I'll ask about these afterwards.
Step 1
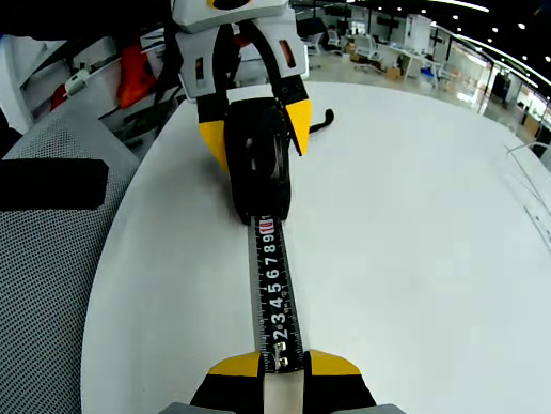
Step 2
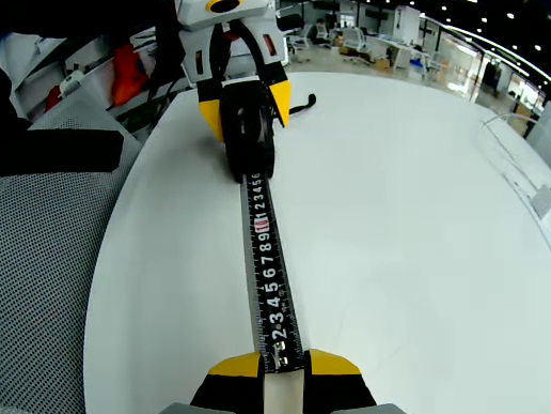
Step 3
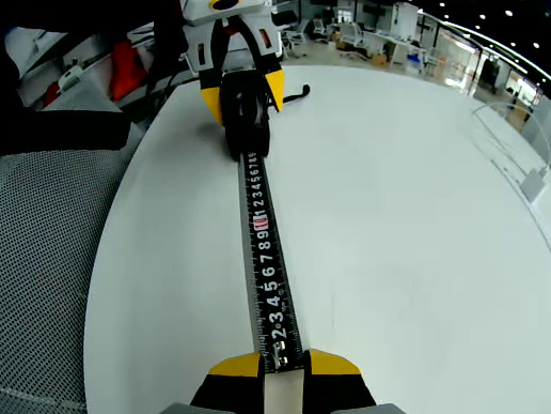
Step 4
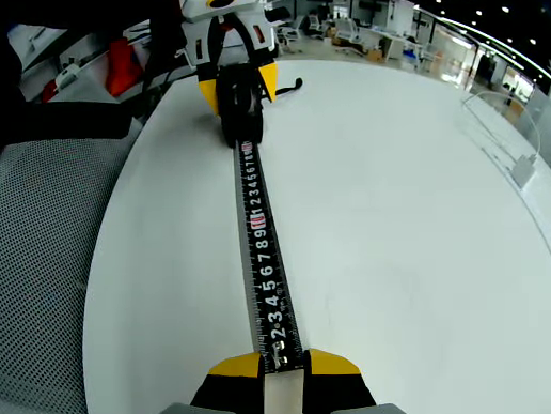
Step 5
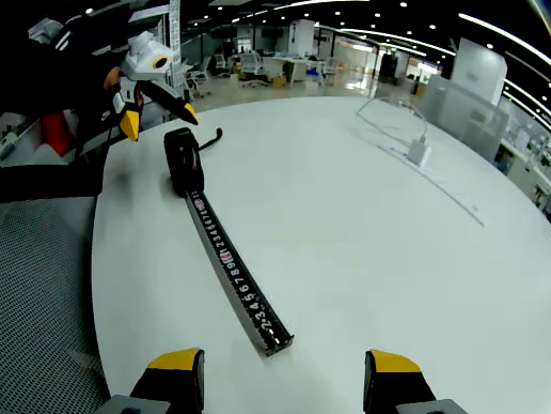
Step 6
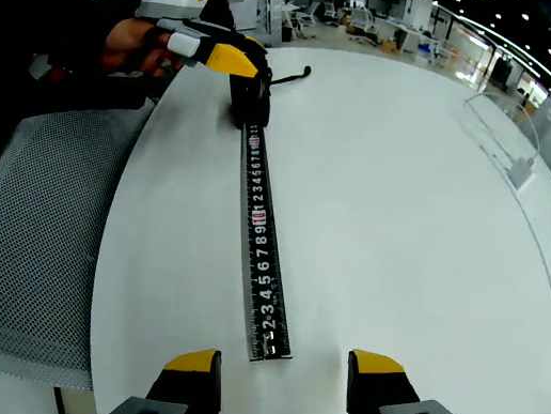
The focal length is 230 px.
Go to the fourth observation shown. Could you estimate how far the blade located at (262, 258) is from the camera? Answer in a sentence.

The range from the camera to the blade located at (262, 258) is 6.1in.

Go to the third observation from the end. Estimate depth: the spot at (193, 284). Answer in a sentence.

The range from the camera to the spot at (193, 284) is 5.9in.

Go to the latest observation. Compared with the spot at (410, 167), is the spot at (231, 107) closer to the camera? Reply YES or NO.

NO

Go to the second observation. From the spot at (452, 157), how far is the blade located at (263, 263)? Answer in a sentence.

As the crow flies, the spot at (452, 157) to the blade located at (263, 263) is 11.6in.

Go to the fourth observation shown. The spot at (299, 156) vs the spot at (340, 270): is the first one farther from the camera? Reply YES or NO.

YES

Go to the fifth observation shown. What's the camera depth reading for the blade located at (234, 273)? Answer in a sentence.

In camera coordinates, the blade located at (234, 273) has a depth of 8.0in.

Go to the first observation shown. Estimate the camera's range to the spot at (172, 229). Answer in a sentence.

Seen from the camera, the spot at (172, 229) lies at a depth of 7.6in.

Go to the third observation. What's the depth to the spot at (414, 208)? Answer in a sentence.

The camera is separated from the spot at (414, 208) by 7.2in.

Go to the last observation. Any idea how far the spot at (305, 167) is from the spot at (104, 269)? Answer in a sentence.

The distance separating the spot at (305, 167) and the spot at (104, 269) is roughly 8.8in.

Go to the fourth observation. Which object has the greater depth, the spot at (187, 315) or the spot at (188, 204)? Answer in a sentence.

Between the spot at (187, 315) and the spot at (188, 204), the greater distance from the camera belongs to the spot at (188, 204).

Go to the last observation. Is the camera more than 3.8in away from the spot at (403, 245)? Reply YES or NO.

YES

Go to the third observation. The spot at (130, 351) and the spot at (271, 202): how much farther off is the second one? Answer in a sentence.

The camera's distance to the spot at (271, 202) is greater than its distance to the spot at (130, 351) by 2.9in.

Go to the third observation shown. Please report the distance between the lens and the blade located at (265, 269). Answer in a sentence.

The estimated depth of the blade located at (265, 269) from the camera is 5.8in.

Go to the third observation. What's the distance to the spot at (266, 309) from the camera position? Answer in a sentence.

From the lens, the spot at (266, 309) is about 4.9in away.

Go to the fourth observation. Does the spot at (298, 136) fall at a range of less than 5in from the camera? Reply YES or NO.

NO

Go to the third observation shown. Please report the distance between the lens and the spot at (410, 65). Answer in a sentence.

The range from the camera to the spot at (410, 65) is 113.6in.

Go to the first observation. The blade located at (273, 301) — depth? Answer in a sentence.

Looking through the camera, the blade located at (273, 301) is about 5.1in away.

